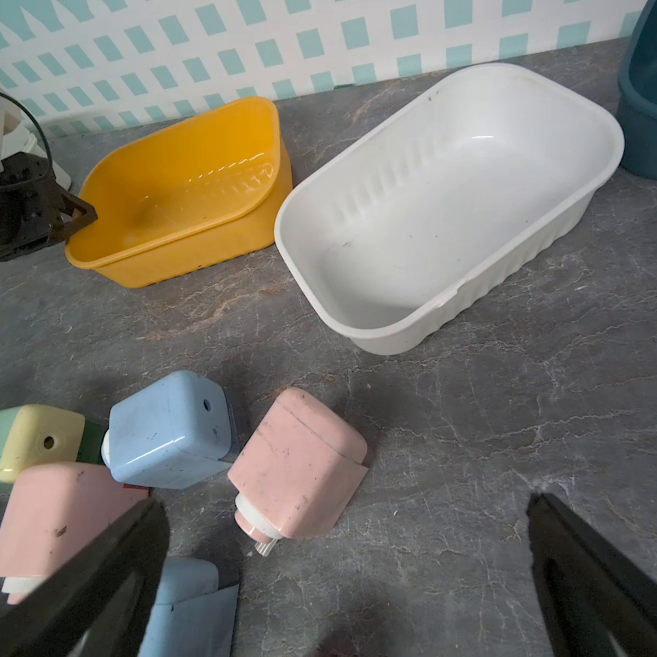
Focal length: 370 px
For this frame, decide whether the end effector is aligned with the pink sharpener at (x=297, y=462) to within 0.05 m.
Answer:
Nope.
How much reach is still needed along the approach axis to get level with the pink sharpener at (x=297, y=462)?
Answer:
0.087 m.
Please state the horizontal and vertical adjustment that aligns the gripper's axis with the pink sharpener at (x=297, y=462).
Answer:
0.027 m to the left, 0.071 m down.
